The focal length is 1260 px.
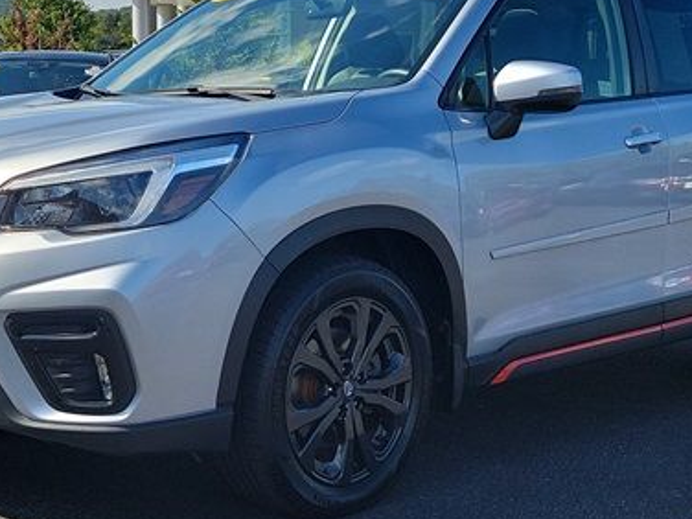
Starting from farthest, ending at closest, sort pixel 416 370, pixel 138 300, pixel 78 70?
1. pixel 78 70
2. pixel 416 370
3. pixel 138 300

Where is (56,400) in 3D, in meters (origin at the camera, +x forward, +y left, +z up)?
(3.44, 0.79, -0.38)

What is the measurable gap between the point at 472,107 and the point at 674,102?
118 cm

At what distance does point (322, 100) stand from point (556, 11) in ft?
4.23

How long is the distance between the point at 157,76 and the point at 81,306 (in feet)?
5.57

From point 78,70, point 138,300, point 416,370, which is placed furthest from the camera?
point 78,70

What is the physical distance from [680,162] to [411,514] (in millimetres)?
1853

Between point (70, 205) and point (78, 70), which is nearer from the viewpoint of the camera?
point (70, 205)

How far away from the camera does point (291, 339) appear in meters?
3.66

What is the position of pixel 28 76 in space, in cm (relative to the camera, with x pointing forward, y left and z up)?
(1239, 314, 181)

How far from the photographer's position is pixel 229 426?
140 inches

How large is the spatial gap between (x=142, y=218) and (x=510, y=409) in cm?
243

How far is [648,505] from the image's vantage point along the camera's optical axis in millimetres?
4155

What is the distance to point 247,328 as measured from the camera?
354 cm

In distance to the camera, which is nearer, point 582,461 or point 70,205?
point 70,205

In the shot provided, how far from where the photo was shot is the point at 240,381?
3.60 metres

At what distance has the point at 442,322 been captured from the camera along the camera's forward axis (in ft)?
13.8

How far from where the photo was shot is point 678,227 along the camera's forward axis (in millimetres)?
4949

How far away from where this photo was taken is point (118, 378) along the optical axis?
3.39m

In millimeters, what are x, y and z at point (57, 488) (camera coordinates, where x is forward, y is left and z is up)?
(4163, 946, -751)

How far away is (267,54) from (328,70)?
0.35 m

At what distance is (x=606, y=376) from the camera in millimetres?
6040

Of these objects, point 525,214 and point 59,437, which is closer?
point 59,437
